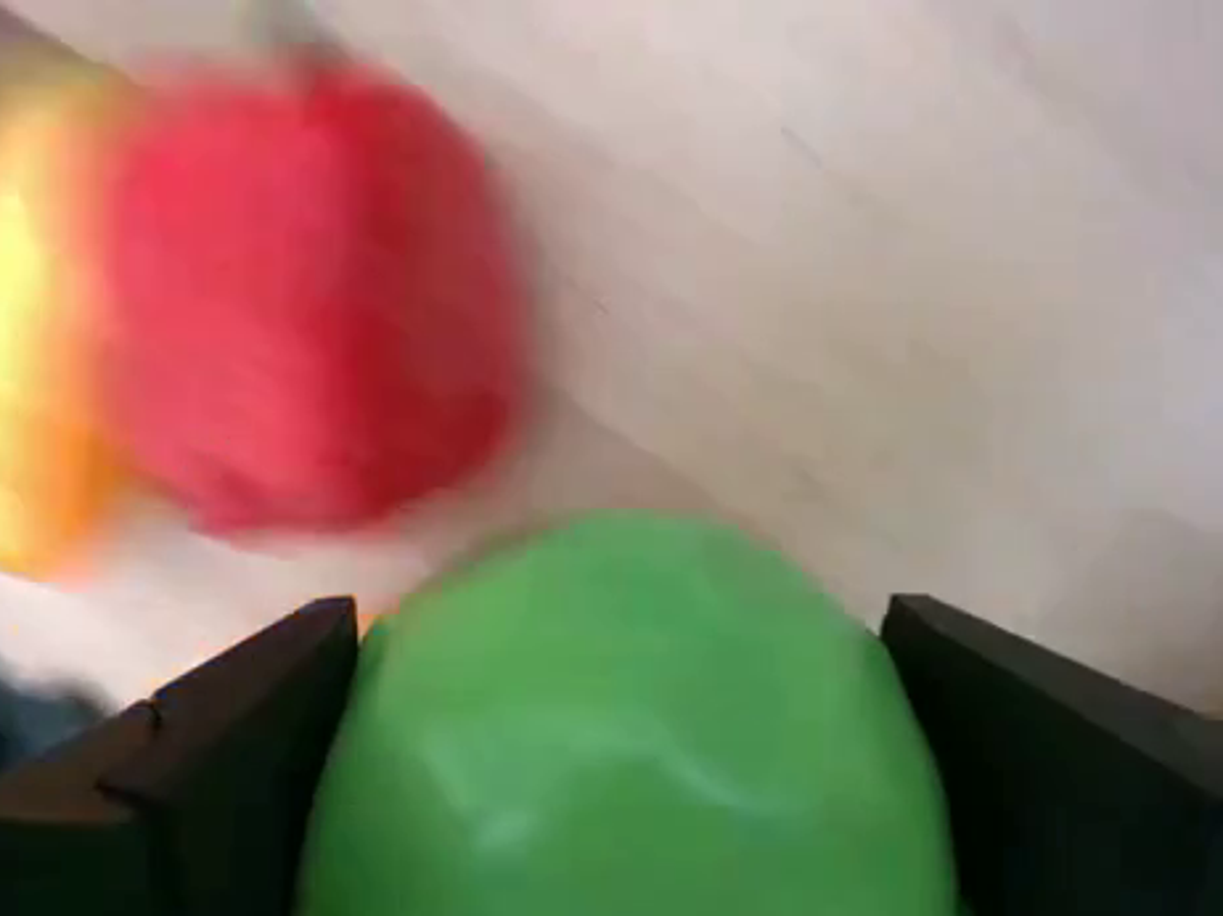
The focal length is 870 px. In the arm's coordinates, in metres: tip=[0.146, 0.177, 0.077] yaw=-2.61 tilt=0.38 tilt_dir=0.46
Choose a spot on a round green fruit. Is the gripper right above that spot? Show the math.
Round green fruit: pixel (647, 755)
Spot straight below the gripper: (615, 626)
Error right in the picture ~ 0.013 m
Error up in the picture ~ 0.006 m (measured in the arm's xy plane; from this camera angle, the point appears below the landing spot)
Picture right, in the arm's axes = (cos(yaw), sin(yaw)) = (cos(-2.61), sin(-2.61)) = (-0.862, -0.507)
Picture up, in the arm's axes = (-sin(yaw), cos(yaw)) = (0.507, -0.862)
Move = error right * picture right + error up * picture up = 0.013 * (-0.862, -0.507) + 0.006 * (0.507, -0.862) = (-0.008, -0.012) m
New position = tip + move = (0.146, 0.177) + (-0.008, -0.012) = (0.138, 0.165) m
Distance to move = sqrt((-0.008)**2 + (-0.012)**2) = 0.014 m
Lined up (within 0.02 m)? 0.014 < 0.02, so yes
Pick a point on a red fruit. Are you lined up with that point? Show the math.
Red fruit: pixel (303, 295)
Spot straight below the gripper: (615, 626)
Error right in the picture ~ -0.059 m
Error up in the picture ~ 0.036 m
Picture right, in the arm's axes = (cos(yaw), sin(yaw)) = (cos(-2.61), sin(-2.61)) = (-0.862, -0.507)
Picture up, in the arm's axes = (-sin(yaw), cos(yaw)) = (0.507, -0.862)
Move = error right * picture right + error up * picture up = -0.059 * (-0.862, -0.507) + 0.036 * (0.507, -0.862) = (0.069, -0.001) m
New position = tip + move = (0.146, 0.177) + (0.069, -0.001) = (0.215, 0.176) m
Distance to move = sqrt(0.069**2 + (-0.001)**2) = 0.069 m
Lined up (within 0.02 m)? 0.069 >= 0.02, so no
